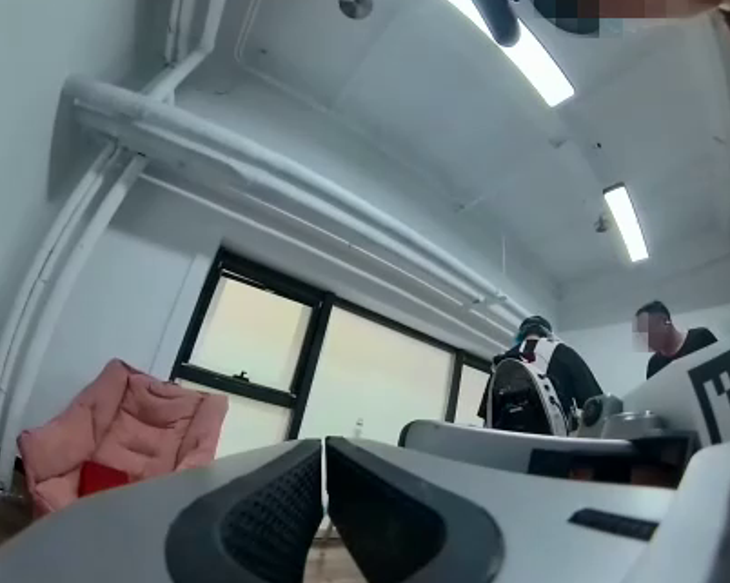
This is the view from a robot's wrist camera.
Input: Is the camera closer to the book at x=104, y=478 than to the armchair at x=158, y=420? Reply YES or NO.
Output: YES
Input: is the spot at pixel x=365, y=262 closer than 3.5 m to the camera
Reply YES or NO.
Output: YES
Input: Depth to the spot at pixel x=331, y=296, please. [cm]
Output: It's roughly 213.7 cm from the lens.
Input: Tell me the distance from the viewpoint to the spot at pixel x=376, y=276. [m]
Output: I'd estimate 2.123 m.
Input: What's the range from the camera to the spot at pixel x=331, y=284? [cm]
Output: It's about 201.4 cm away.
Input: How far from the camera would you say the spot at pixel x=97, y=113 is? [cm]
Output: Maybe 89.0 cm.
